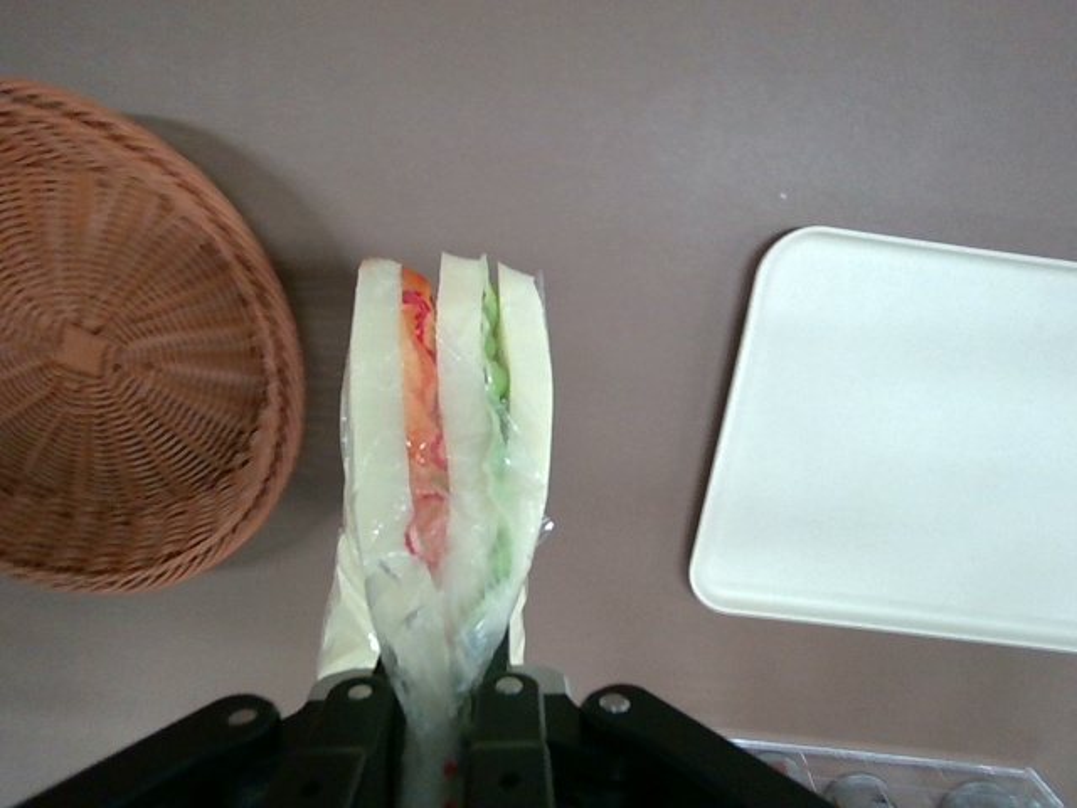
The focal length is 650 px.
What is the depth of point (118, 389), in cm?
40.7
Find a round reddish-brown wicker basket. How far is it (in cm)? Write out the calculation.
Position in the image: (152, 361)
Edges: (151, 135), (151, 588)
Apparent size = 588 - 135 = 453 px
True size: about 26.9 cm
Distance = focal length * true size / apparent size = 650 * 26.9 / 453 = 38.6 cm
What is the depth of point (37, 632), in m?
0.49
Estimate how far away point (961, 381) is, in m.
0.42
